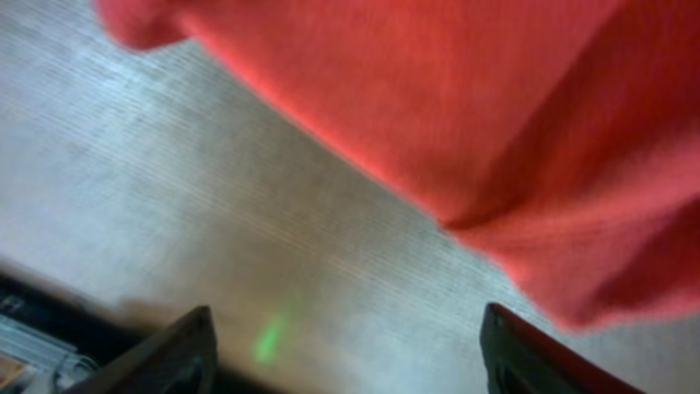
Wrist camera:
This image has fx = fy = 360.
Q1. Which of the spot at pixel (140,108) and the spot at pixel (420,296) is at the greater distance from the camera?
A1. the spot at pixel (420,296)

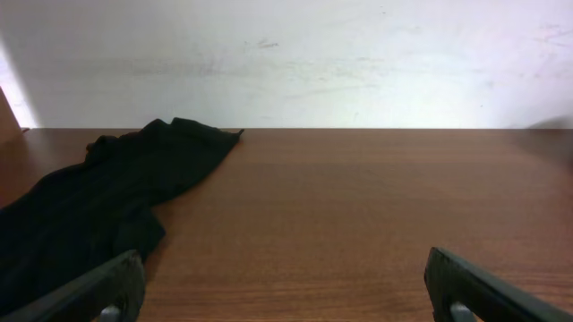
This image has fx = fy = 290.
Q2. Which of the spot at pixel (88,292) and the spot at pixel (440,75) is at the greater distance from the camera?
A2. the spot at pixel (440,75)

